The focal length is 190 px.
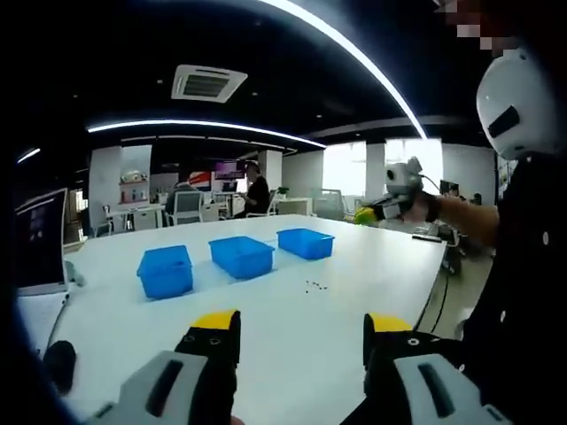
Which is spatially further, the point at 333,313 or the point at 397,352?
the point at 333,313

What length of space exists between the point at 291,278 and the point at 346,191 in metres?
4.85

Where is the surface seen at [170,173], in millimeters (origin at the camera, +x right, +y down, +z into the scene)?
(-3316, -1482, 3948)

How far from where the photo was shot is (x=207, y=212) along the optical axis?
271.3 centimetres

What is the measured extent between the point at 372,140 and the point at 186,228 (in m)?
4.99

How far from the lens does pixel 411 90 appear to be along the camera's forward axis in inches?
75.23

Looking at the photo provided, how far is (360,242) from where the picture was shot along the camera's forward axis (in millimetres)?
706

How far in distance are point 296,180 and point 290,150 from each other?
0.93 m

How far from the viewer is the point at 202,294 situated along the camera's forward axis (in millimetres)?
310

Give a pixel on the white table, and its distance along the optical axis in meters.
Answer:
[266,328], 0.241 meters

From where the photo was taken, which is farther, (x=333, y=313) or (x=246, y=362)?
(x=333, y=313)

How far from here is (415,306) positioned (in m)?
0.27

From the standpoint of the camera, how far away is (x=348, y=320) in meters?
0.26

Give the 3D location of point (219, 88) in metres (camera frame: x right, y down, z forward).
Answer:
(-1.022, -1.860, 1.797)

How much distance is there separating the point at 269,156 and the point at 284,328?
538.9 centimetres

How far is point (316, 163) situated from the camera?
200.25 inches

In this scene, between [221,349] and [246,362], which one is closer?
[221,349]

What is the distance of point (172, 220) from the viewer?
237.8 centimetres
